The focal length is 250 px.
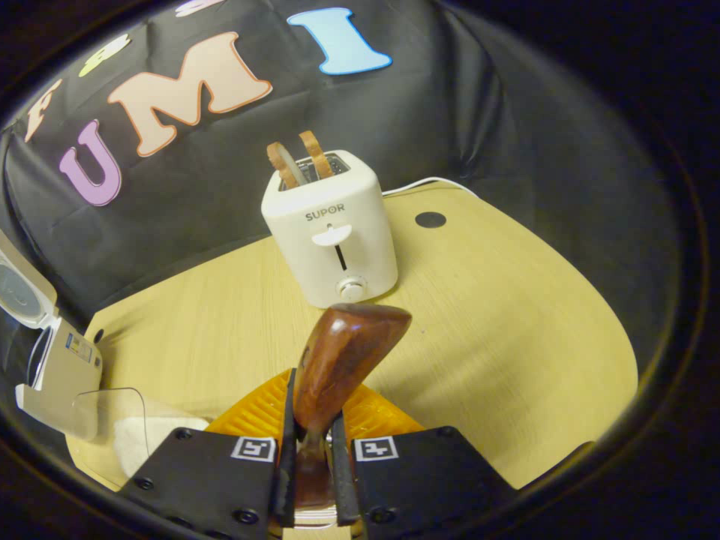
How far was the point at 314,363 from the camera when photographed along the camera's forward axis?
0.074 m

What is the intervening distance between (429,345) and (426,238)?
0.681 ft

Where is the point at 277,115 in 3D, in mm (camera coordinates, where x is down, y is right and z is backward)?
(-400, -163, -415)

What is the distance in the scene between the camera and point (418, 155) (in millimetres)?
519

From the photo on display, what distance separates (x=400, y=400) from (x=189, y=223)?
665mm

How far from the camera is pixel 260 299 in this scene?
35.2 cm

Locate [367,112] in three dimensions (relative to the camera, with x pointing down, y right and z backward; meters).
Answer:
(-0.401, 0.036, -0.438)

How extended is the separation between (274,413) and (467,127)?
0.705m

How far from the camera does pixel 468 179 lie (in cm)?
57.4

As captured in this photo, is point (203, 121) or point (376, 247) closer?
point (376, 247)

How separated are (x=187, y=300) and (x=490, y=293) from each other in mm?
521

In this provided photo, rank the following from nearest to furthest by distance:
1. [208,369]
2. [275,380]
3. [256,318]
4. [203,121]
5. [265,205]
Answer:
[275,380], [265,205], [208,369], [256,318], [203,121]

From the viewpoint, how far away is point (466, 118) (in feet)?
1.501

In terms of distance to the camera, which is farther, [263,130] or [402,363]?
[263,130]

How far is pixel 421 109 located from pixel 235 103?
0.429 metres

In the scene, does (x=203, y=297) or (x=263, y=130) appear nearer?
(x=203, y=297)

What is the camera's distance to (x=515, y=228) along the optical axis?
1.191 ft

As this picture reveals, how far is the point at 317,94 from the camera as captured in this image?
1.300 ft

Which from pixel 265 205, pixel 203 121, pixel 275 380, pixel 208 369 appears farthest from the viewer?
pixel 203 121

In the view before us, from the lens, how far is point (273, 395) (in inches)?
3.88

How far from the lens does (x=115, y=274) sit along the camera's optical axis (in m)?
0.496

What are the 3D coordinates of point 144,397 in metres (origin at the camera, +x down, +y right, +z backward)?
(0.235, -0.327, -0.210)

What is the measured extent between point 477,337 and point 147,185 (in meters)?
0.781
